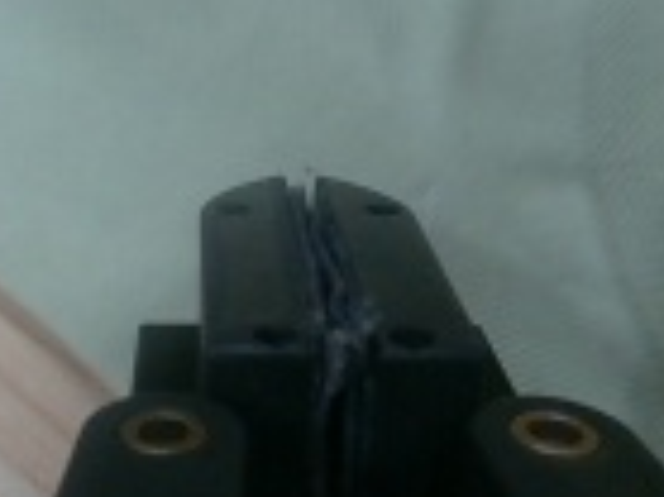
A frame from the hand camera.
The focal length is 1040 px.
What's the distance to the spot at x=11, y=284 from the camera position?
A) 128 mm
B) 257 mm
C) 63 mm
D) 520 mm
A) 128 mm
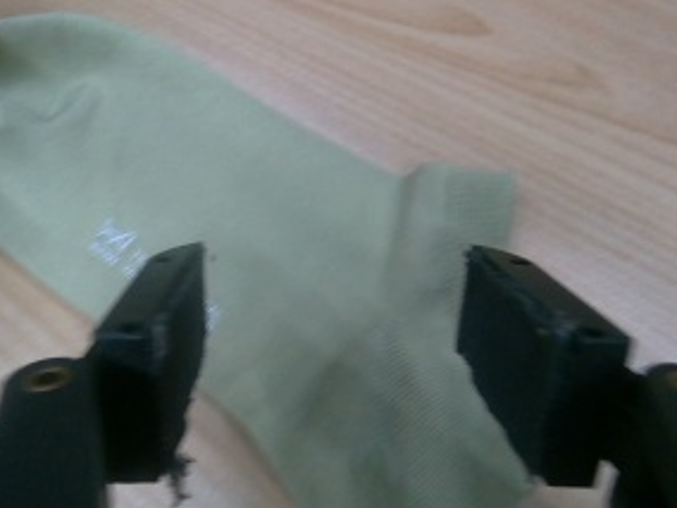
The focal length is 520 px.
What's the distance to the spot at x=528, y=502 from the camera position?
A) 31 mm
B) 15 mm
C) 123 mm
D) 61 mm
C) 123 mm
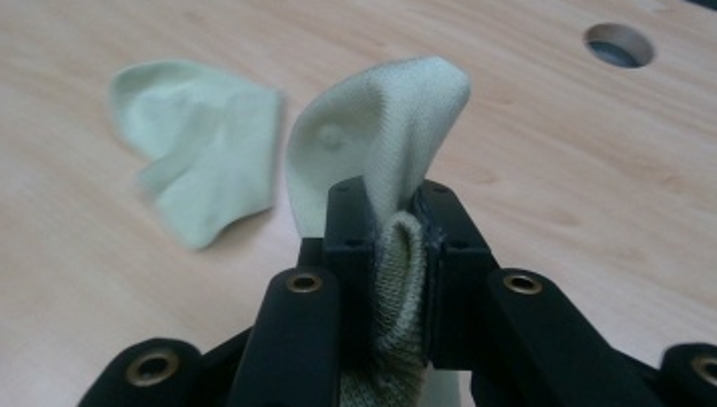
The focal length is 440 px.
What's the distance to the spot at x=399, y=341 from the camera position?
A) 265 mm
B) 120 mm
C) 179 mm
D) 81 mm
D) 81 mm
